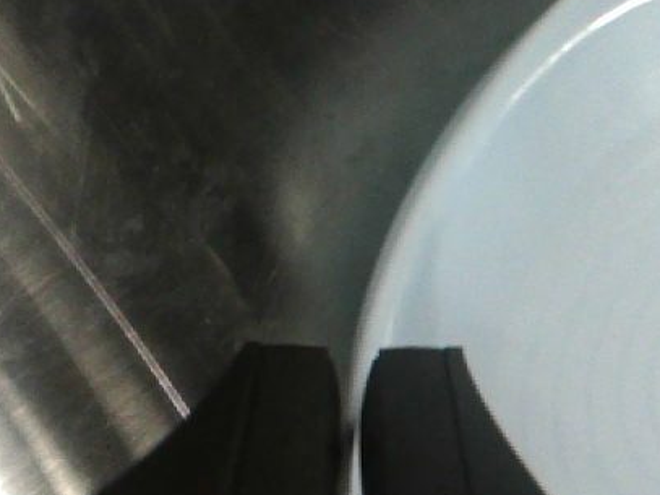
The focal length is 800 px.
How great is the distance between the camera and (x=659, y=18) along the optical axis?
14.5cm

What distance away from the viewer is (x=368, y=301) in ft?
0.483

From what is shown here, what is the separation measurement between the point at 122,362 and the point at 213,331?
1.7cm

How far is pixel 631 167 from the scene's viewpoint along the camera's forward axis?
0.493ft

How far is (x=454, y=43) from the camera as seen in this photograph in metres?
0.146

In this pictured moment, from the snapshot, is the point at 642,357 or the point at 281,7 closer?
the point at 281,7

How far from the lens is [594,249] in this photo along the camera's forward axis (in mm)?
152

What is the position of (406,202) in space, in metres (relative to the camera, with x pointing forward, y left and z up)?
(0.147, -0.014, 0.008)

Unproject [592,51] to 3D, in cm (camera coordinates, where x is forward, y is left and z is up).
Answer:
(14.3, -4.7, 3.5)

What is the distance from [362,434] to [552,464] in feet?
0.271

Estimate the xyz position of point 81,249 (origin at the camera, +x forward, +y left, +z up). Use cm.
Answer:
(13.9, 4.3, 0.0)

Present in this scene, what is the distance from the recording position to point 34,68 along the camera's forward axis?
129mm

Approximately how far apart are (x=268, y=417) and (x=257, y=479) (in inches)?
0.43

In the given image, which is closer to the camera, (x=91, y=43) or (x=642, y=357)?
(x=91, y=43)

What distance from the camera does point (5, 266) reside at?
135mm

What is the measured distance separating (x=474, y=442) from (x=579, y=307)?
2.92 inches

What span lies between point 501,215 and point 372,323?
1.21 inches

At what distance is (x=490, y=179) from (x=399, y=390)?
0.193ft

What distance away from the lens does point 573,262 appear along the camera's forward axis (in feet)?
0.496

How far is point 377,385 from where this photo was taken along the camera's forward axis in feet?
0.320
